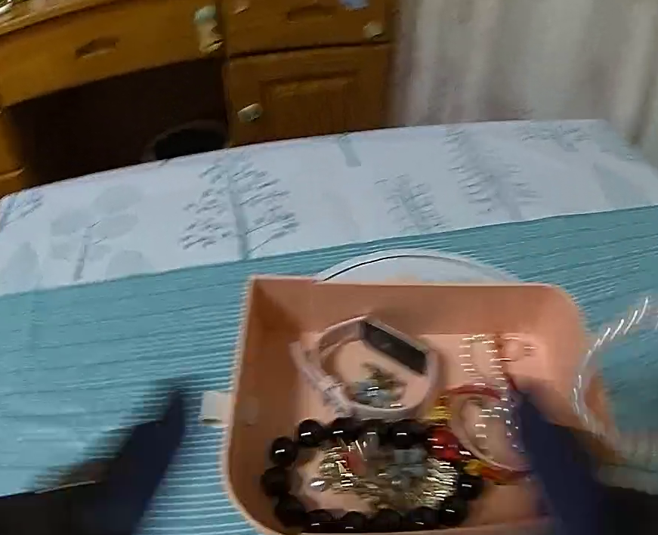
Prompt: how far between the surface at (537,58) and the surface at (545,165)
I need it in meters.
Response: 0.285 meters

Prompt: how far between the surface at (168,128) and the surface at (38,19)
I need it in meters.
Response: 0.577 meters

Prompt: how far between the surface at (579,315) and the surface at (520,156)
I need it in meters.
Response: 0.224 meters

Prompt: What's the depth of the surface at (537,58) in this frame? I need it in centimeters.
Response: 56.8 centimeters

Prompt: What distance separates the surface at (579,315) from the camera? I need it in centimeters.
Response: 22.0 centimeters

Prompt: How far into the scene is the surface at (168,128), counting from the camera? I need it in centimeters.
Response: 121.6 centimeters

